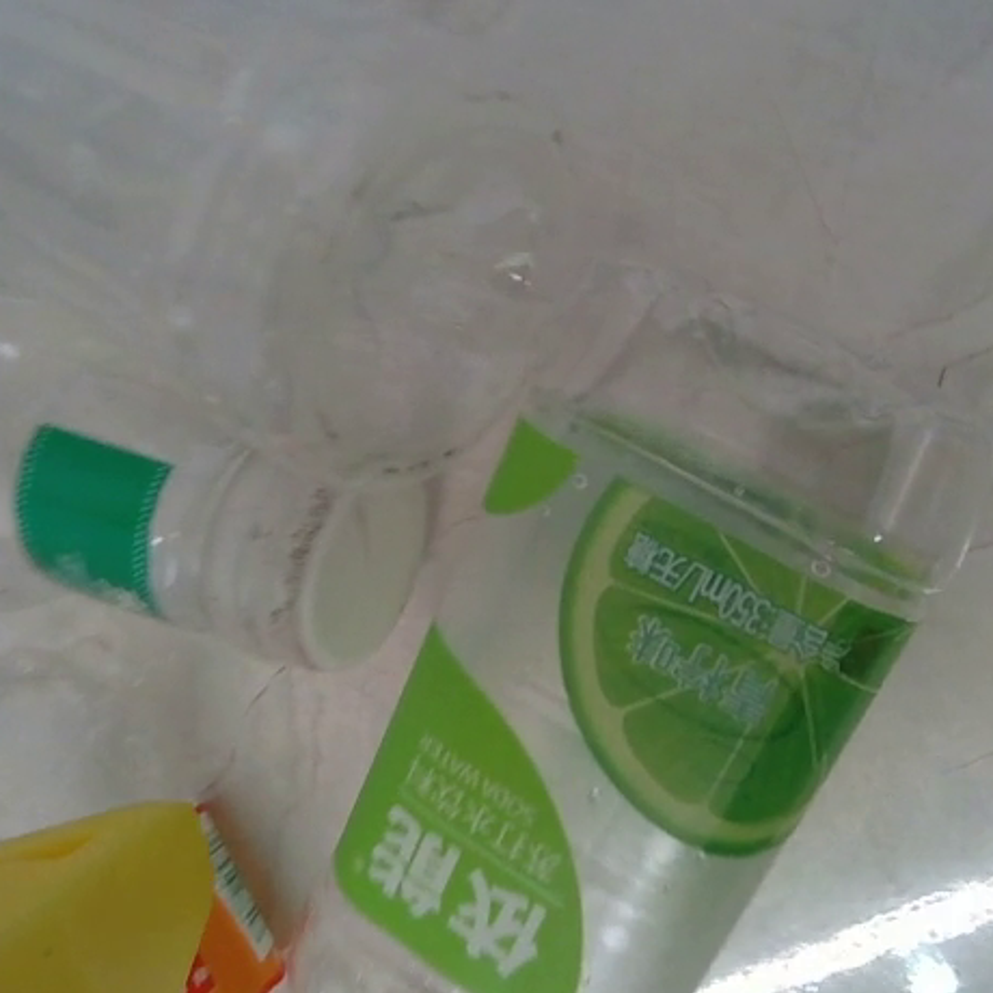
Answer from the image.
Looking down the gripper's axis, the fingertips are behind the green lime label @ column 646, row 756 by 1 cm.
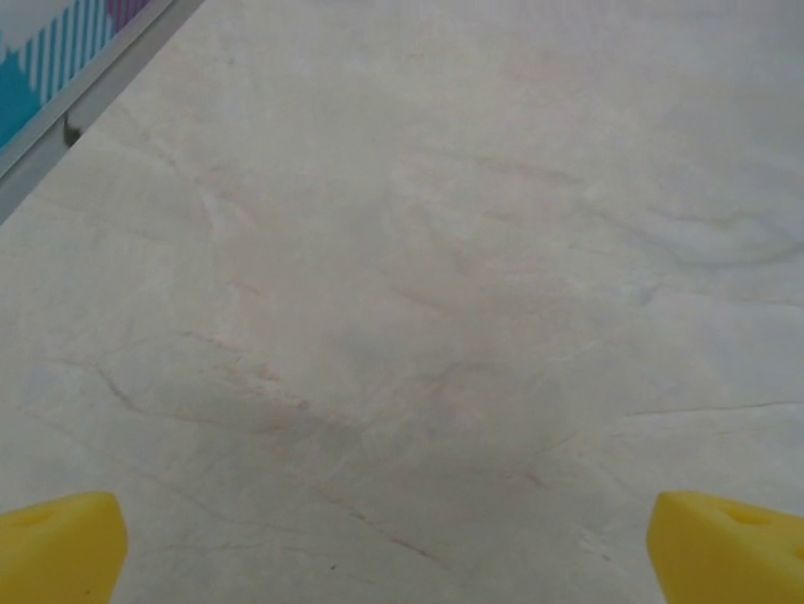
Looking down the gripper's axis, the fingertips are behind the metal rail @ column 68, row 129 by 21 cm.
